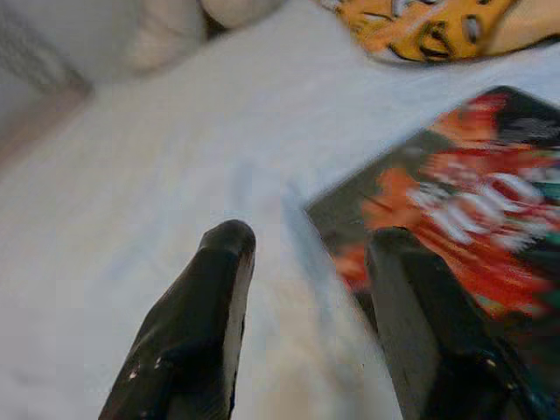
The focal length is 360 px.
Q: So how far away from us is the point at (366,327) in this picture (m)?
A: about 0.17 m
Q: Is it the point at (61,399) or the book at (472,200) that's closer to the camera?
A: the book at (472,200)
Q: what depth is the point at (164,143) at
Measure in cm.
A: about 48 cm
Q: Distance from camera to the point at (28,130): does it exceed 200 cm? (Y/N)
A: N
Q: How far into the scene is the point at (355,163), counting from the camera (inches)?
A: about 10 in
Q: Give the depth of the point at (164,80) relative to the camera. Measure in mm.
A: about 775 mm
